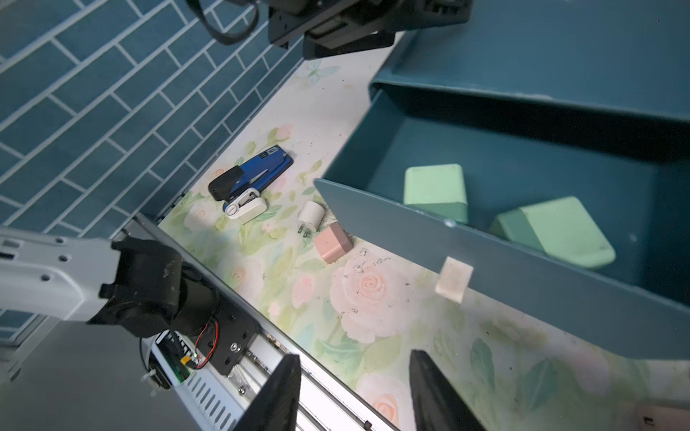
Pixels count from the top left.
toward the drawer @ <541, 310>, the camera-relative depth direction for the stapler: closer
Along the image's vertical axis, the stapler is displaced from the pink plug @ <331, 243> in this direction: up.
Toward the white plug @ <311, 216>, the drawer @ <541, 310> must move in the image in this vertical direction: up.
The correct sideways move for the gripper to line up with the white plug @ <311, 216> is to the left.
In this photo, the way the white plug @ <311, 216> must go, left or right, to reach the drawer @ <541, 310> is right.
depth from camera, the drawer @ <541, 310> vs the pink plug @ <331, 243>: closer
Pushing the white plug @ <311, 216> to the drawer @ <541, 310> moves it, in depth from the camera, closer
